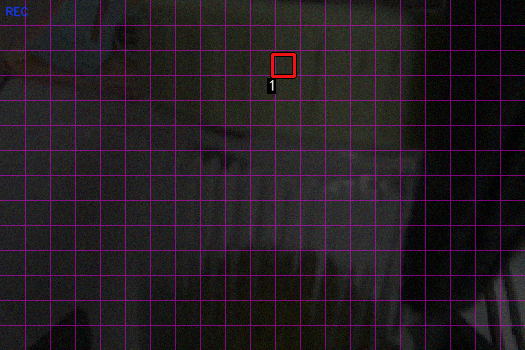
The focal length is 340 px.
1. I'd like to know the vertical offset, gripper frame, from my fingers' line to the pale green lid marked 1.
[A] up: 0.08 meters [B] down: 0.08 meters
A
